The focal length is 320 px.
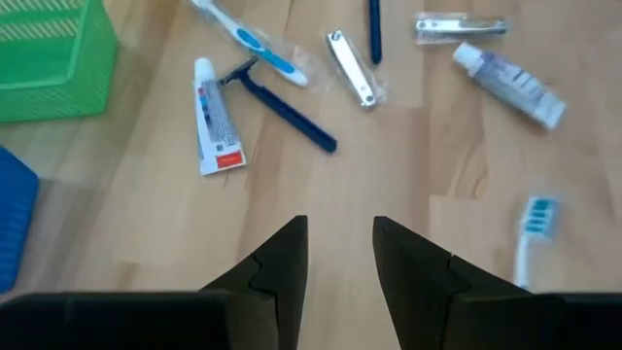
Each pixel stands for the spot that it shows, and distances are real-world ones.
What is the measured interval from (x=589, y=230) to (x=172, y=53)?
378mm

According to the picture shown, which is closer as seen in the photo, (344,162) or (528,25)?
(344,162)

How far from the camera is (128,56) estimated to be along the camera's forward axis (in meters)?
0.30

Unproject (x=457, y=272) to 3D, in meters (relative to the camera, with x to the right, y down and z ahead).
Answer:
(0.030, 0.020, 0.065)

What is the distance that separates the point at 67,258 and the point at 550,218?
0.35 meters

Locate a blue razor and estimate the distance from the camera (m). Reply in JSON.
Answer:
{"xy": [287, 107], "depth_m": 0.264}

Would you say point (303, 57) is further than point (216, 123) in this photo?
Yes

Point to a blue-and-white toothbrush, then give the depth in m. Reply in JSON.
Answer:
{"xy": [247, 39], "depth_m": 0.289}

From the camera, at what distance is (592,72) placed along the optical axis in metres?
0.28

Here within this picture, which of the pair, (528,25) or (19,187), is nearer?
(19,187)

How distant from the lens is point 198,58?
0.29 m

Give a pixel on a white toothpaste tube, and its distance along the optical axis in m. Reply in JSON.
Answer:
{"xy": [215, 116], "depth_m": 0.254}

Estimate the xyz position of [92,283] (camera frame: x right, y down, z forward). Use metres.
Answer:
(-0.157, 0.075, 0.222)

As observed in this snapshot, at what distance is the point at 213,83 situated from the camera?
259 mm

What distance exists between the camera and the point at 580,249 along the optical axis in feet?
0.74

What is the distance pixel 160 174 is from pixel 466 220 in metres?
0.24

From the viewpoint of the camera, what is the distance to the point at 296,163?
0.831 ft

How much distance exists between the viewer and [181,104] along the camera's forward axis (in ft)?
0.91

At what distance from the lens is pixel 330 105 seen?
0.895ft

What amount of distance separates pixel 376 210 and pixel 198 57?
8.46 inches
